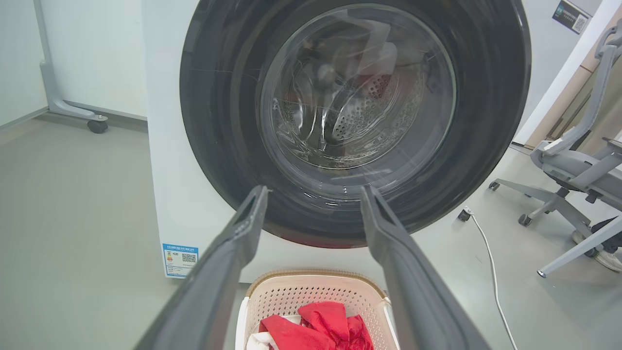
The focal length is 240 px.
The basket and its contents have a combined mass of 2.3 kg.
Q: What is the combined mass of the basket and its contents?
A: 2.3 kg
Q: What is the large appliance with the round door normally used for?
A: It is normally used for washing clothes and other fabrics.
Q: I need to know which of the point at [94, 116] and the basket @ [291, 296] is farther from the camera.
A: The point at [94, 116].
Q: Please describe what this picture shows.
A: The picture shows two gripper fingers in front of a front-loading washing machine, with a basket of red and white fabric below it and part of an office chair to the right.
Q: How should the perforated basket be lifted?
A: By its rim, keeping it level.
